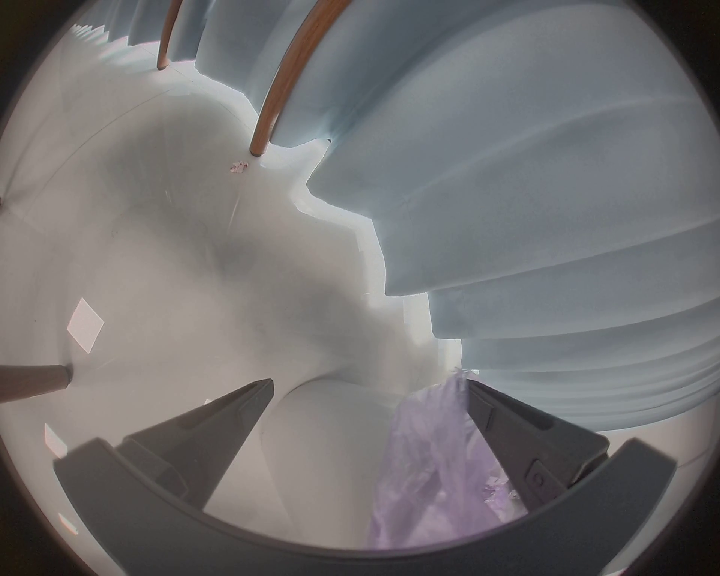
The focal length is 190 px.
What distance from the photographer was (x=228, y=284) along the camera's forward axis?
0.222 metres

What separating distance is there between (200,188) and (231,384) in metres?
0.269

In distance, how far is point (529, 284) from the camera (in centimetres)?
27.9

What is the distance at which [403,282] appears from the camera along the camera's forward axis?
333 mm

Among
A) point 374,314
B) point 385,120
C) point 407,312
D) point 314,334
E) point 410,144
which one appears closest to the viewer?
point 385,120

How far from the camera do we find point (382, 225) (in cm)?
36.0

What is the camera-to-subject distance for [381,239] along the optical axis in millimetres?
365

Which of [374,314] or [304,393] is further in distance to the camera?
[374,314]

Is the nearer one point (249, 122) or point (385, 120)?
point (385, 120)

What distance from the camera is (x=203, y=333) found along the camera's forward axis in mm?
193

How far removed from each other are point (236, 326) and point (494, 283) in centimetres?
43.5

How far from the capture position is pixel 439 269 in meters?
0.279

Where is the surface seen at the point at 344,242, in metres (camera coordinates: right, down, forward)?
(-0.030, -0.086, 0.357)

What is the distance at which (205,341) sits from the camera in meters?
0.192

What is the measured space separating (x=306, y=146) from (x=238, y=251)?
26.1cm

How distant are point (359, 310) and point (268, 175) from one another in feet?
0.929

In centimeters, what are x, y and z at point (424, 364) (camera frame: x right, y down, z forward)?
(16.3, 19.3, 46.2)

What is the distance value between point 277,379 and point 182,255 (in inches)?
8.12

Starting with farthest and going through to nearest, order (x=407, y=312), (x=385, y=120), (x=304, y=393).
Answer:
1. (x=407, y=312)
2. (x=304, y=393)
3. (x=385, y=120)

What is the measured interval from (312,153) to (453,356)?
65.4 centimetres

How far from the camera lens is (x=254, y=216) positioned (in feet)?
0.839

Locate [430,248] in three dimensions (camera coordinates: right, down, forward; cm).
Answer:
(11.0, -6.3, 28.8)

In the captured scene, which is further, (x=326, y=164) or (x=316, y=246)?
(x=316, y=246)
